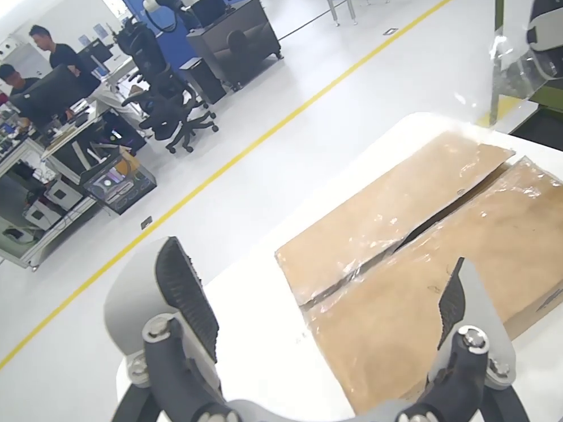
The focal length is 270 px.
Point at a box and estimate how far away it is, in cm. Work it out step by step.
Position in the image: (531, 236)
Opposite edges: (319, 346), (558, 180)
Span in pixels = √((558 - 319)² + (346 - 180)²) = 291 px
Actual span ≈ 30.7 cm
Distance = focal length × actual span / span in pixels = 270 × 30.7 / 291 = 28.5 cm
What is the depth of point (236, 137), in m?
2.565
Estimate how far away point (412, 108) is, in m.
1.770
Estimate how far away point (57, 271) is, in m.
2.449
